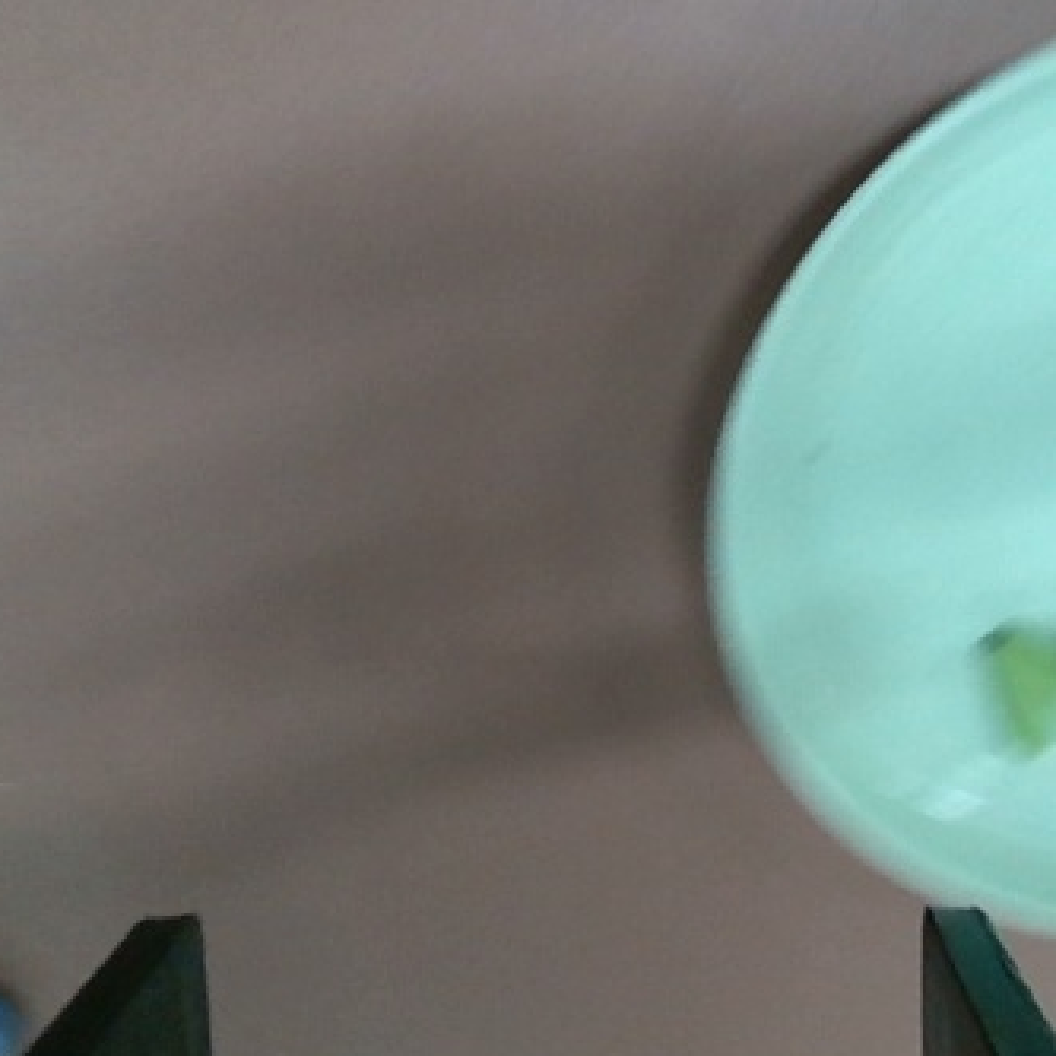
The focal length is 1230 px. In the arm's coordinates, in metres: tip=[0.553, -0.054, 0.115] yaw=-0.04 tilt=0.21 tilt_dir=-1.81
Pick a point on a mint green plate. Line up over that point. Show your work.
Mint green plate: at (994, 426)
Spot straight below the gripper: (613, 585)
Gap right in the image ~ 0.081 m
Gap up in the image ~ 0.038 m
Image right, in the arm's axes = (cos(yaw), sin(yaw)) = (cos(-0.04), sin(-0.04)) = (0.999, -0.040)
Image up, in the arm's axes = (-sin(yaw), cos(yaw)) = (0.040, 0.999)
Move = gap right * image right + gap up * image up = 0.081 * (0.999, -0.040) + 0.038 * (0.040, 0.999) = (0.082, 0.035) m
Target = tip + move = (0.553, -0.054) + (0.082, 0.035) = (0.635, -0.019) m
Distance to move = sqrt(0.082**2 + 0.035**2) = 0.089 m
Lined up to begin with (within 0.02 m)? 0.089 >= 0.02, so no
